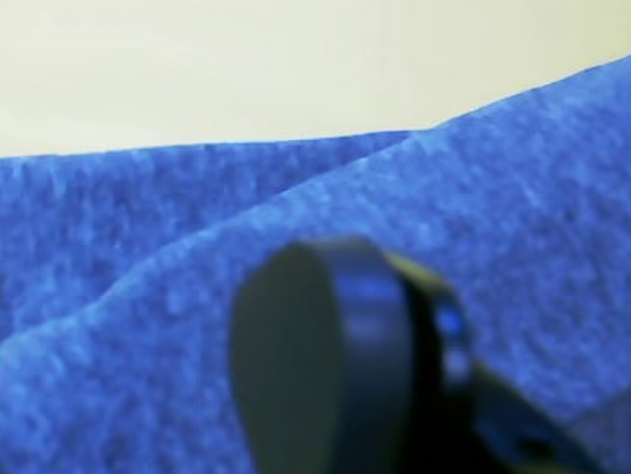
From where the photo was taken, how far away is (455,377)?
0.284 feet

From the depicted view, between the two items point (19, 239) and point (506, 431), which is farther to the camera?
point (19, 239)

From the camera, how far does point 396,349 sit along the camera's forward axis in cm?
8.6

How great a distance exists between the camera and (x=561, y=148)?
0.28 m

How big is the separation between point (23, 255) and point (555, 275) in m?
0.15

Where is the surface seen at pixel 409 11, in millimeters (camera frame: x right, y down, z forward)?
(27, -68, 289)

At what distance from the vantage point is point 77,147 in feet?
0.77

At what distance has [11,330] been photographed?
0.689ft

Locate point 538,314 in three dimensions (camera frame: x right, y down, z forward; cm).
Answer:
(6.0, 2.2, 25.2)

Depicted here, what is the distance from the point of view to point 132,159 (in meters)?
0.23

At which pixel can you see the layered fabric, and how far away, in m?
(563,215), 0.265 m

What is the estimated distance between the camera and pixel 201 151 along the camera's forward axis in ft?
0.80

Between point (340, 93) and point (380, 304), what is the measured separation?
0.622 feet

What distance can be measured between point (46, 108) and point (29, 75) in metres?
0.01

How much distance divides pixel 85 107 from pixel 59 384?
86 millimetres

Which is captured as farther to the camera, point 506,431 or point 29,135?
point 29,135

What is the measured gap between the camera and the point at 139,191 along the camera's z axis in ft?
0.77
